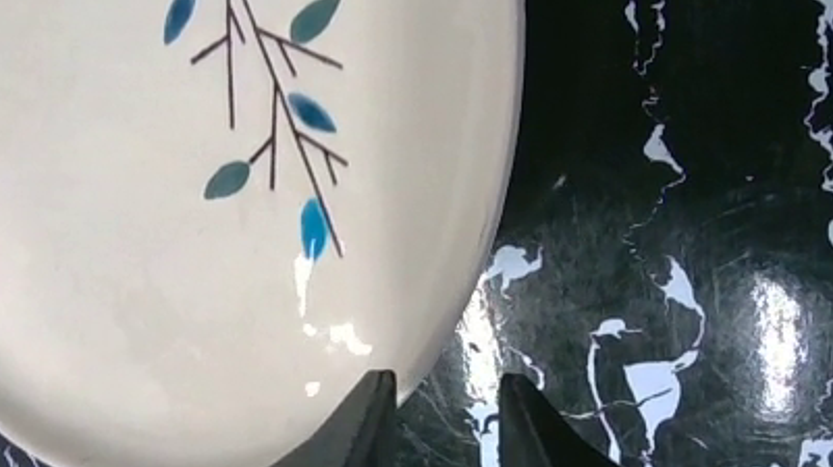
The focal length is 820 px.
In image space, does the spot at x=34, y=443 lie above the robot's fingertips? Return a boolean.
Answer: false
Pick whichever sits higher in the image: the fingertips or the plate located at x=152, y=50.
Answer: the plate located at x=152, y=50
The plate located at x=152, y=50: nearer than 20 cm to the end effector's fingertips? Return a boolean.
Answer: true
